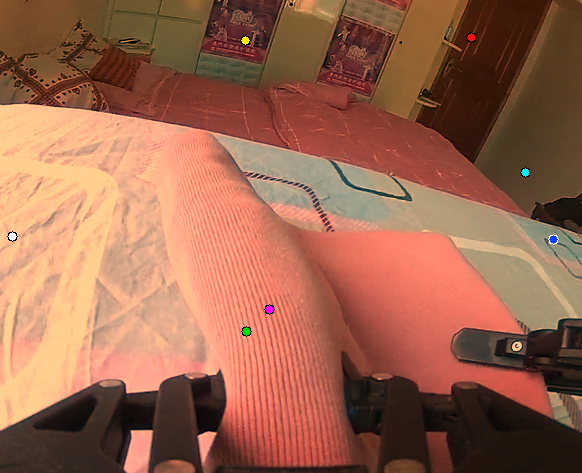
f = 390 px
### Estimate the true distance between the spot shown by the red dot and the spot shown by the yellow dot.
That's roughly 6.4 ft.

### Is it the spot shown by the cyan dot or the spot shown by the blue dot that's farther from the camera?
The spot shown by the cyan dot, I'd say.

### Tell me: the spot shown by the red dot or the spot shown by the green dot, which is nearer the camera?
The spot shown by the green dot.

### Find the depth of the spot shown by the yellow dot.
Roughly 6.9 ft.

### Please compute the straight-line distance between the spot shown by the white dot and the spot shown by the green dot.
Roughly 0.7 ft.

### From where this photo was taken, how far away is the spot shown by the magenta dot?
Roughly 0.4 ft from the viewpoint.

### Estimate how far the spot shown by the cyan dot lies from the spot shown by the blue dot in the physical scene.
About 9.5 ft apart.

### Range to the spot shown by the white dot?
I'd estimate 0.7 ft.

